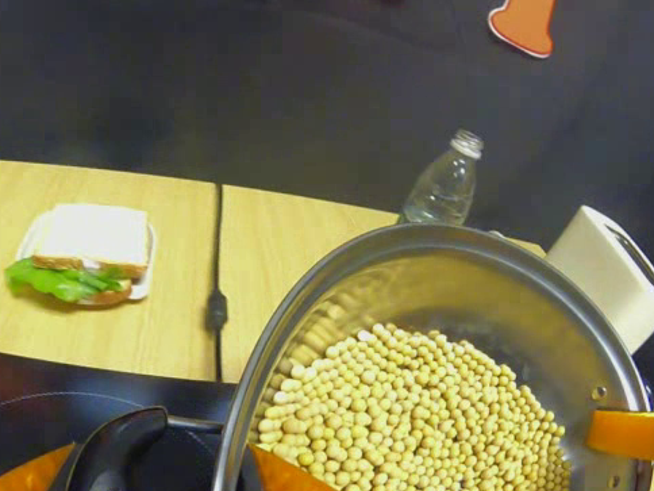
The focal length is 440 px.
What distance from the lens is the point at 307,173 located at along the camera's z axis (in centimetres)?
67.0

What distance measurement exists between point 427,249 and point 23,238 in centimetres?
39.7

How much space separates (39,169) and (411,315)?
0.53m

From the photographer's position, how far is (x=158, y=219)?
48.0cm

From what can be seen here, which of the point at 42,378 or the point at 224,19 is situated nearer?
the point at 42,378

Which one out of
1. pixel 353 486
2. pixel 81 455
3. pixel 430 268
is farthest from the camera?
pixel 430 268

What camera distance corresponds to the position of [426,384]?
0.769ft

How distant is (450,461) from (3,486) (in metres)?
0.21

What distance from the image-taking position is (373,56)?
1.828 feet

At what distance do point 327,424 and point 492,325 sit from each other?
0.14m

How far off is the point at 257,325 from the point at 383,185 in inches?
15.85

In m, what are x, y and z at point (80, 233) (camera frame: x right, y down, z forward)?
(-0.229, -0.015, 0.352)

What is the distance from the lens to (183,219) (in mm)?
496

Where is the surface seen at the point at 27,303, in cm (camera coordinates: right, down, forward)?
(-26.0, 5.9, 30.6)

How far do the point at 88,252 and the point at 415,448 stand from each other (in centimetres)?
31.3

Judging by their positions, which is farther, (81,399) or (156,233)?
(156,233)

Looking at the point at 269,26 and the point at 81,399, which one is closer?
the point at 81,399

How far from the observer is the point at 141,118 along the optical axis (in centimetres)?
55.1

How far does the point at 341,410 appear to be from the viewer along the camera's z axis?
0.20 metres

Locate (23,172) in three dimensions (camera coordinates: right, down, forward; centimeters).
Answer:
(-40.4, -12.4, 47.0)

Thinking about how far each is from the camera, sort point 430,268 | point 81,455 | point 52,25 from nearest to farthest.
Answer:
point 81,455 → point 430,268 → point 52,25

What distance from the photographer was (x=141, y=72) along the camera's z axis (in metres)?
0.51

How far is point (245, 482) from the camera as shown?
4.22 inches
